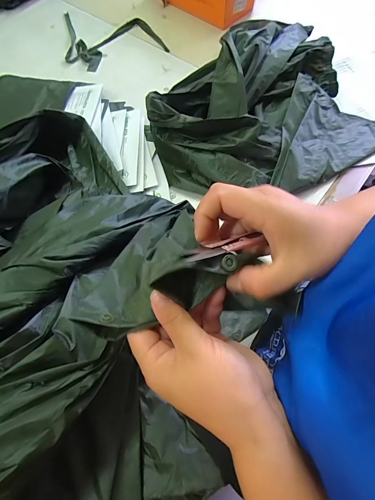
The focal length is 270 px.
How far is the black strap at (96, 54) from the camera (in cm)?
74.6
